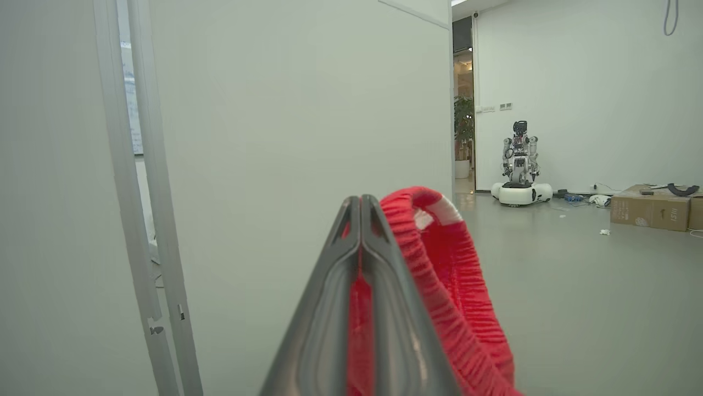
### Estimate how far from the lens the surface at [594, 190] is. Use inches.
Looks like 120.4in.

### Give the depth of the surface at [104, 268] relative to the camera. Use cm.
Somewhere near 44.4cm.

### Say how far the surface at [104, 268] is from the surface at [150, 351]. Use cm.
It comes to 18.9cm.

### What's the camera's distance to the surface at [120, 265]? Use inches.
Depth: 18.1in.

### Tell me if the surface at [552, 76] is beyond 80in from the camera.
Yes

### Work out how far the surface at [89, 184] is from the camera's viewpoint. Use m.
It's about 0.421m away.

